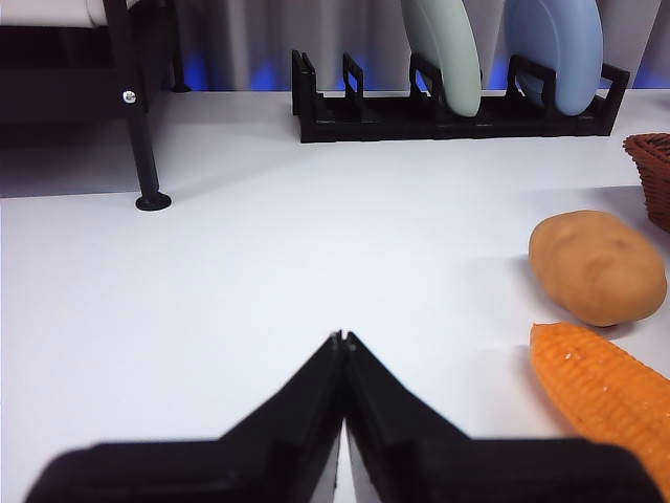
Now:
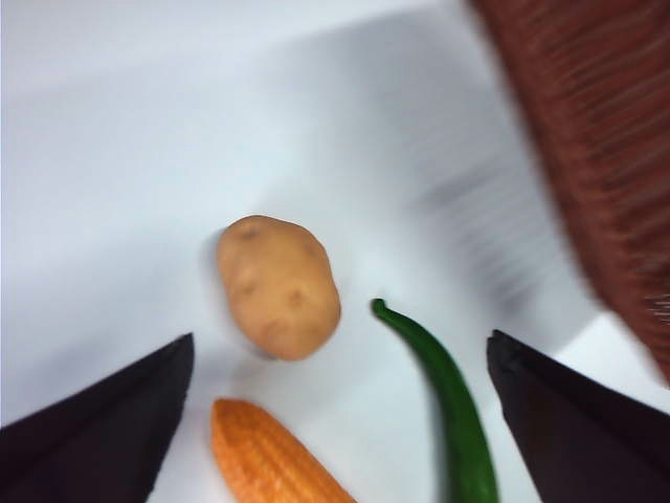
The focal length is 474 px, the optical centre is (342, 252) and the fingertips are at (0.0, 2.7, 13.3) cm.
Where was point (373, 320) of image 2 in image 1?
out of view
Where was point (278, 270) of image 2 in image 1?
[598, 224]
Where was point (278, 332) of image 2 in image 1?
[604, 266]
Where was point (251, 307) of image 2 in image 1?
[572, 251]
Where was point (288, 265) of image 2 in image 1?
[607, 221]
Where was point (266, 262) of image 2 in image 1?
[584, 220]
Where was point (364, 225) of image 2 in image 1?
out of view
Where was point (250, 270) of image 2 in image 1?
[569, 228]
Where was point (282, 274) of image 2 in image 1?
[602, 226]
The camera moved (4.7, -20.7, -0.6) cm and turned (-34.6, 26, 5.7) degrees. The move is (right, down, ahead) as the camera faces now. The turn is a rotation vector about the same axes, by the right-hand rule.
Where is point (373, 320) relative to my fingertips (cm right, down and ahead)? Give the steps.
Same point in image 1: out of view, so can't triangulate
Estimated depth ≈ 33.5 cm
Right of the camera = (x − centre x) × depth / focal length = (373 − 342) × 33.5 / 474 = 2.2 cm
Down from the camera = (y − centre y) × depth / focal length = (320 − 252) × 33.5 / 474 = 4.8 cm
From the fingertips = (right, down, depth) − fingertips = (2.2, 4.8, 33.5) − (0.0, 2.7, 13.3) = (2.2, 2.1, 20.2) cm
Between the fingers? no
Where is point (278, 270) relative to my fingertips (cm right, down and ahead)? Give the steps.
Same point in image 1: (598, 224)
Lens distortion: small
Corrected for the turn = (598, 224) rotated by (34.6, -26, -5.7) degrees = (367, -113)
Parallax in y = -113 − 270 = -383 px
Pixels from centre = -113 − 252 = -365 px
Depth = (focal length × move down − pixels from centre × move ahead) / parallax = (474 × (-20.7) − (-365) × (-0.6)) / (-383) = (-9811.8 − 219) / (-383) = -10030.8 / (-383) = 26.2 cm
Right of the camera = (x − centre x) × depth / focal length = (278 − 342) × 26.2 / 474 = -3.5 cm
Down from the camera = (y − centre y) × depth / focal length = (270 − 252) × 26.2 / 474 = 1.0 cm
From the fingertips = (right, down, depth) − fingertips = (-3.5, 1.0, 26.2) − (0.0, 2.7, 13.3) = (-3.5, -1.7, 12.9) cm
Between the fingers? no
